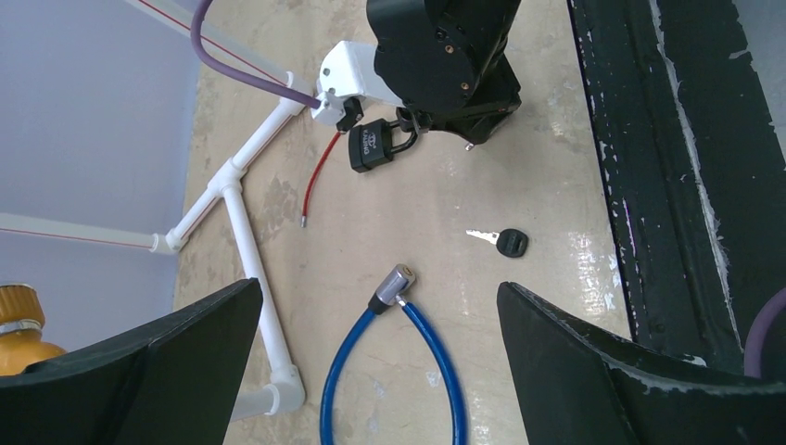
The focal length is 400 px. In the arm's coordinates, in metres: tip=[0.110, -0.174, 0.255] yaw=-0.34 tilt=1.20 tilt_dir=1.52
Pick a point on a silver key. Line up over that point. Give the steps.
Silver key: pixel (489, 236)
Where the gripper would land: (554, 316)
Gap right in the image ≈ -0.055 m
Gap up in the image ≈ 0.078 m
Image right, in the arm's axes = (cos(yaw), sin(yaw)) = (cos(-0.34), sin(-0.34)) = (0.943, -0.333)
Image up, in the arm's axes = (-sin(yaw), cos(yaw)) = (0.333, 0.943)
Move = gap right × image right + gap up × image up = -0.055 × (0.943, -0.333) + 0.078 × (0.333, 0.943) = (-0.026, 0.092) m
Target = tip + move = (0.110, -0.174) + (-0.026, 0.092) = (0.084, -0.082) m
Distance to move = √((-0.026)² + 0.092²) = 0.096 m
Lined up before moving (within 0.02 m)? 0.096 ≥ 0.02, so no
